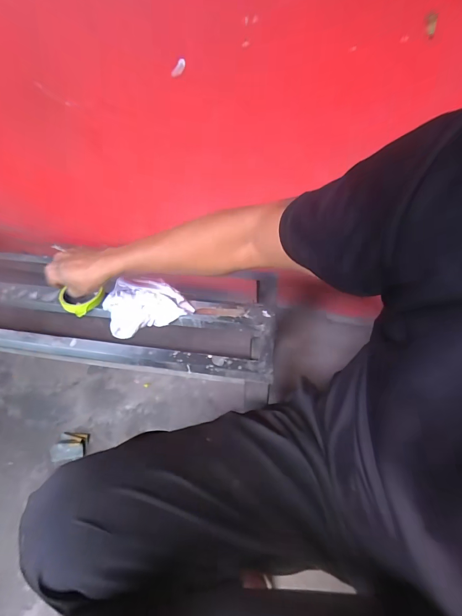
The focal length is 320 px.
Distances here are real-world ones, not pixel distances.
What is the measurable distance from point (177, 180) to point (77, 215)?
18.07 inches

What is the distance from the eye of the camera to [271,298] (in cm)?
99.3

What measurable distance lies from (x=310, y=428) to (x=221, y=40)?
60.6 centimetres

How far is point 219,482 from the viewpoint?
358 millimetres

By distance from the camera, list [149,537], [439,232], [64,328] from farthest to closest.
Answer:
[64,328] → [149,537] → [439,232]

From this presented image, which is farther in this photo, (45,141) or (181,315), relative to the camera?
(45,141)

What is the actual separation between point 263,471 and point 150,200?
3.424 feet

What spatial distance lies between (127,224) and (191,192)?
12.67 inches

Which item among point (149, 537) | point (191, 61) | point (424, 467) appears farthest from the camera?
point (191, 61)

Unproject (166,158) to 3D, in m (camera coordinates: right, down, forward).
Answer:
(-0.204, -0.467, 0.979)

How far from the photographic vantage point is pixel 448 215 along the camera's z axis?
0.638 ft

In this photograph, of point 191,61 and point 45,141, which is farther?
point 45,141

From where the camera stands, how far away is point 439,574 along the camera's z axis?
0.277 m

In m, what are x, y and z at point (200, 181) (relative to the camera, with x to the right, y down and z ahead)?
(-0.107, -0.438, 1.090)

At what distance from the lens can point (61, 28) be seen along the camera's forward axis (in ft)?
2.063

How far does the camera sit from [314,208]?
0.317m

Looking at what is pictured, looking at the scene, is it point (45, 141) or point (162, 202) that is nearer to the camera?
point (45, 141)

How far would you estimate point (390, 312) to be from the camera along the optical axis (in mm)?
247

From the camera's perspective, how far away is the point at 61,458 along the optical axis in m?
0.773

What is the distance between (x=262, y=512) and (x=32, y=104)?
1.109m

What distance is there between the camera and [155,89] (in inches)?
27.99

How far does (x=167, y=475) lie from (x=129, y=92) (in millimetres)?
819

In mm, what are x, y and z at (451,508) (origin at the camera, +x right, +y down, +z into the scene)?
(161, 146, 248)
